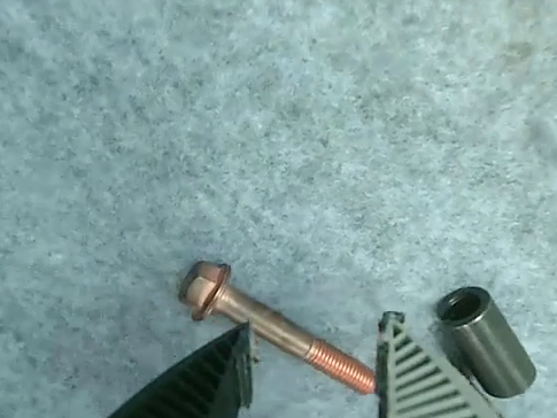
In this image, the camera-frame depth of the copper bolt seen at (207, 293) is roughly 0.16 m.
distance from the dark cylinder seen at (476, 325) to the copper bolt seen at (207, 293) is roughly 0.08 m
